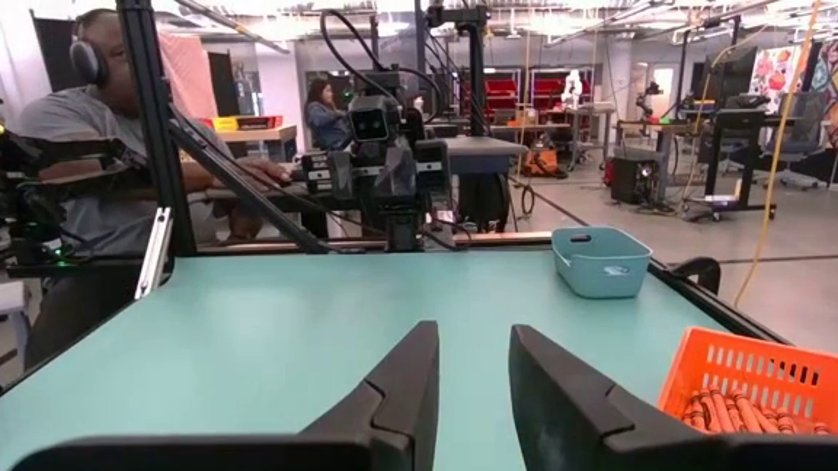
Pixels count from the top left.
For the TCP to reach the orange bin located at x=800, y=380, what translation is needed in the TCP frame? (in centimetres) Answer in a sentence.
The fingertips will meet the orange bin after a gripper-frame move of 28.1 cm right, 16.0 cm down and 21.9 cm forward.
